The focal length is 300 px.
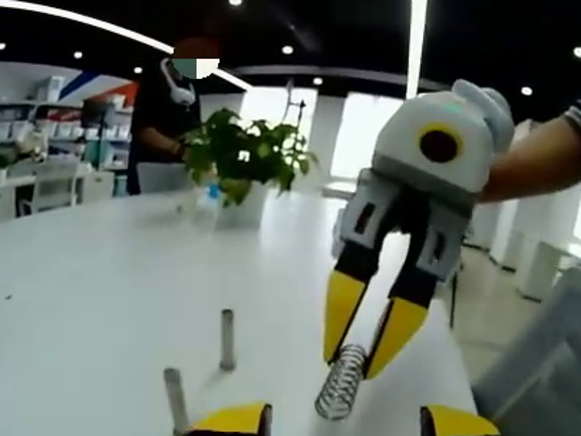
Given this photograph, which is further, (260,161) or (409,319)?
(260,161)

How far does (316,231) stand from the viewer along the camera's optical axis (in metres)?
0.89

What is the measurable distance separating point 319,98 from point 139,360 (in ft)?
17.06

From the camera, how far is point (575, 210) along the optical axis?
266.4 cm

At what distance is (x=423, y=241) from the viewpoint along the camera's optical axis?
0.17 m

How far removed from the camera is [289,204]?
4.711 ft

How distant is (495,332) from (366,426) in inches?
93.36

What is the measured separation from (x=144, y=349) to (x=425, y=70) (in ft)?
15.07

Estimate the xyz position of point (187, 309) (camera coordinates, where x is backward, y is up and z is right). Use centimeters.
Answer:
(-35.3, -10.7, -13.3)

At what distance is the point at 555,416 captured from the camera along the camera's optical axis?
0.452 feet

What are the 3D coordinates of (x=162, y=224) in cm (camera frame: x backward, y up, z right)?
(-77.4, -0.7, -34.7)

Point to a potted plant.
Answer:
(241,154)

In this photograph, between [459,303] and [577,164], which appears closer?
[577,164]

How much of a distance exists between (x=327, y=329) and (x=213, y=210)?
952 millimetres

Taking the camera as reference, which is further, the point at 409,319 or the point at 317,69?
the point at 317,69

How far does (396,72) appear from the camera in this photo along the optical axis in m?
3.98

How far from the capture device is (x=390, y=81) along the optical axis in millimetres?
4154

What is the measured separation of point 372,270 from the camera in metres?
0.16
